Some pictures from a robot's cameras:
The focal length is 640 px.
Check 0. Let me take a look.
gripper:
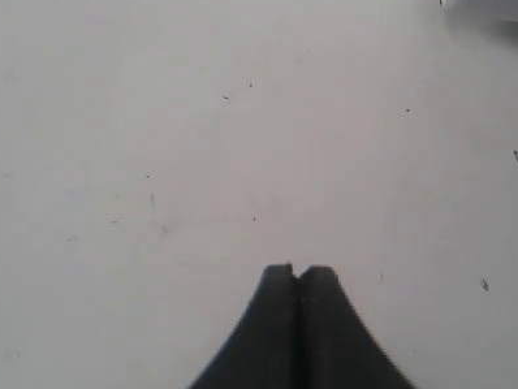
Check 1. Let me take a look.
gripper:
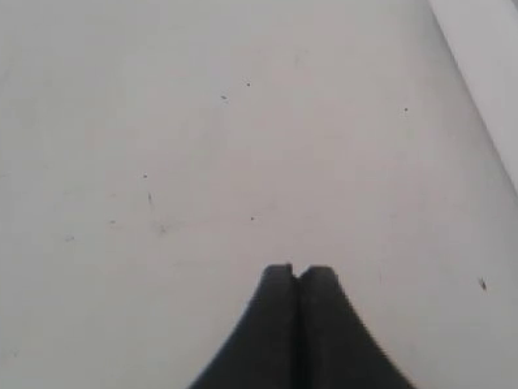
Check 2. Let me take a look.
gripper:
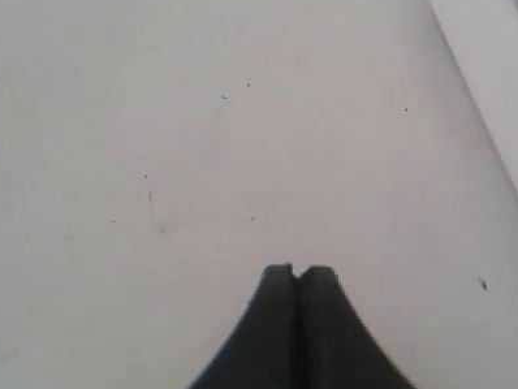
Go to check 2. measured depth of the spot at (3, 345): 24.0 cm
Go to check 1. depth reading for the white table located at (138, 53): 33.1 cm
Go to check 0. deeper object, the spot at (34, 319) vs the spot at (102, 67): the spot at (102, 67)
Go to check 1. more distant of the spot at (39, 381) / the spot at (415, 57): the spot at (415, 57)
